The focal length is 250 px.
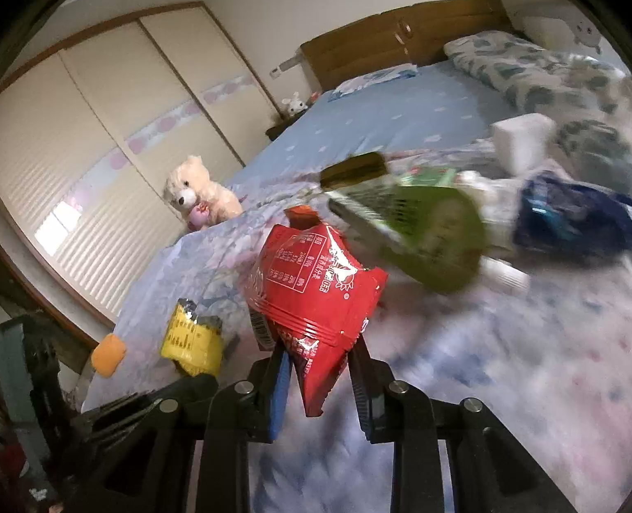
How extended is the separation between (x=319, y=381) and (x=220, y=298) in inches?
8.79

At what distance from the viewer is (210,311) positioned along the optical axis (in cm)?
28.0

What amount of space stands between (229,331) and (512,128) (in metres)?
0.34

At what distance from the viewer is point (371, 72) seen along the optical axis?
5.268 feet

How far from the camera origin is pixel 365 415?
2.72 inches

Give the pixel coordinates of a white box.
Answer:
(522,136)

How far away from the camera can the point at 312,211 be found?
22.6cm

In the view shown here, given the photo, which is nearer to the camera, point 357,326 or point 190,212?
point 357,326

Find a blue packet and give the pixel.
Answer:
(571, 218)

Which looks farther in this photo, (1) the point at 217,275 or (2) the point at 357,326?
(1) the point at 217,275

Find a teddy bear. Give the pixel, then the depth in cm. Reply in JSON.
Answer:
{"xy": [202, 194], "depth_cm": 52.9}

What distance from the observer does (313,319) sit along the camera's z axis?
10.1 cm

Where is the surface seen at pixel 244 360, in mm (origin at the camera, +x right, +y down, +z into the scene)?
(-61, 87, 197)

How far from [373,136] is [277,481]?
760 millimetres

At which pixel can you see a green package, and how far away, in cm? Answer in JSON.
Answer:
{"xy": [428, 223], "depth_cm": 12.8}

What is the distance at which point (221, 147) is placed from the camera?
177.2 centimetres

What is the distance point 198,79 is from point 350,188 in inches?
86.51

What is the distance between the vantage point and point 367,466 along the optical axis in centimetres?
9.6

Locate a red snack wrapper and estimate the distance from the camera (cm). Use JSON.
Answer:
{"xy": [313, 276], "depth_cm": 10.6}

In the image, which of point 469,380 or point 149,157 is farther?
point 149,157

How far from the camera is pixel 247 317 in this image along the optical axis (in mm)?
235

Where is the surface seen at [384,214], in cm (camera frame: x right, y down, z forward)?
(4.2, -2.6, 15.0)

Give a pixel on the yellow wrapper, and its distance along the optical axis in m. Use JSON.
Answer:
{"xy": [194, 337], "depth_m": 0.161}
